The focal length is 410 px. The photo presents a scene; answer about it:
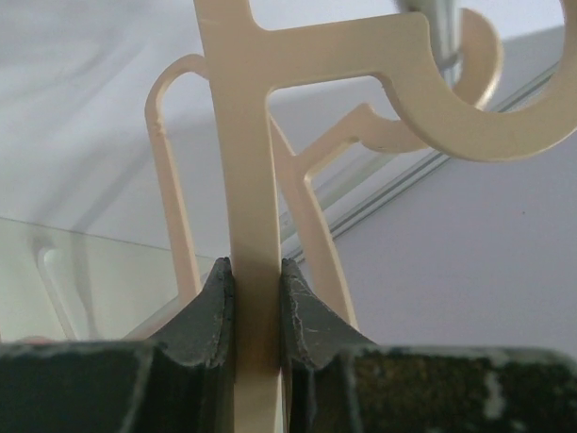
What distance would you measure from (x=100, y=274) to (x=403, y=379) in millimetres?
684

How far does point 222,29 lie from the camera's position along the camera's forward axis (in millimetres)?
111

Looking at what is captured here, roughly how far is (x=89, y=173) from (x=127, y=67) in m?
0.18

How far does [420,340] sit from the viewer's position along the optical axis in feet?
2.75

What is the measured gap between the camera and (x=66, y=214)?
0.60m

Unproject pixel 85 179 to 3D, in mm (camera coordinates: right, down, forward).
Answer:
(-290, -52, 560)

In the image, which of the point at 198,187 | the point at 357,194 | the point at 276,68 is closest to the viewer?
the point at 276,68

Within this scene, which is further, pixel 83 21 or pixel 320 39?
pixel 83 21

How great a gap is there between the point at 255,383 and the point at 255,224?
4.8cm

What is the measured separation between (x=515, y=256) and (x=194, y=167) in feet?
2.01

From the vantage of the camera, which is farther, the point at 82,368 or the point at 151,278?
the point at 151,278

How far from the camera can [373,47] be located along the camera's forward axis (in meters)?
0.12

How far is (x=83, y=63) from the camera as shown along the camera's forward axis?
425 millimetres

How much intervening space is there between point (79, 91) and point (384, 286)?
705 mm

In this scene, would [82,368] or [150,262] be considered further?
[150,262]

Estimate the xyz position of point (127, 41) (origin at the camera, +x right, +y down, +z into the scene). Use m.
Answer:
(-0.173, -0.188, 0.425)

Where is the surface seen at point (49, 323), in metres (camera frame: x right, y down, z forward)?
(-0.322, 0.144, 0.523)

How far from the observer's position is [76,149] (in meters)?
0.51

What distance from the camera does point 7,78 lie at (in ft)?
1.33

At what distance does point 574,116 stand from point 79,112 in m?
0.49

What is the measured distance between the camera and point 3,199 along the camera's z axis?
1.737 ft

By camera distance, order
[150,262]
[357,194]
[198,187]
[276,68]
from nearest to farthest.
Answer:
[276,68]
[198,187]
[150,262]
[357,194]

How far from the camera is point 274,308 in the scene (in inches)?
4.73
